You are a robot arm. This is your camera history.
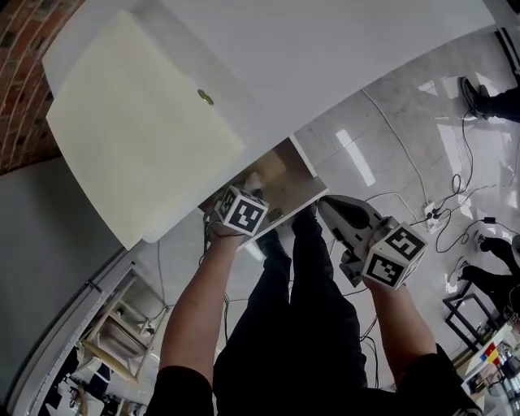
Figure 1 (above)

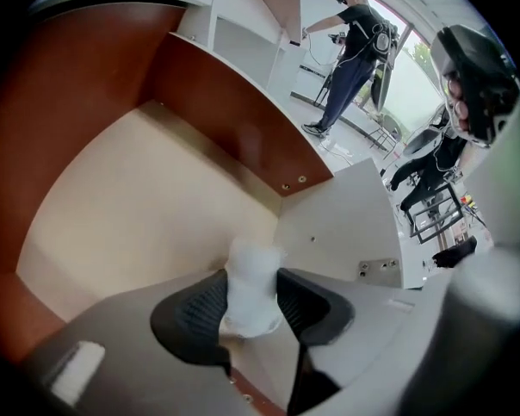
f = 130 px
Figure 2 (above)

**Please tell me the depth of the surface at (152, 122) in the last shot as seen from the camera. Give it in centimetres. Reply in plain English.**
11.1 centimeters from the camera.

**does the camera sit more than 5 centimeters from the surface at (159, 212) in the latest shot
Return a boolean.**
True

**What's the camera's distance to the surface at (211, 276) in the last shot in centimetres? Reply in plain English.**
It's roughly 9.2 centimeters from the lens.

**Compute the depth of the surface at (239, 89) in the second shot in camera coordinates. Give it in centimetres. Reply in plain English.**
Looks like 10.3 centimeters.

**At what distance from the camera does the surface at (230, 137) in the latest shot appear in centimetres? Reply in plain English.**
That's 15.2 centimeters.

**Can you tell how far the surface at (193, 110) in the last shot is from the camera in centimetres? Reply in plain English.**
I'd say 12.6 centimeters.

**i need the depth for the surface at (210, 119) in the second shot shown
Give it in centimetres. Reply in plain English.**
It's roughly 13.5 centimeters from the lens.

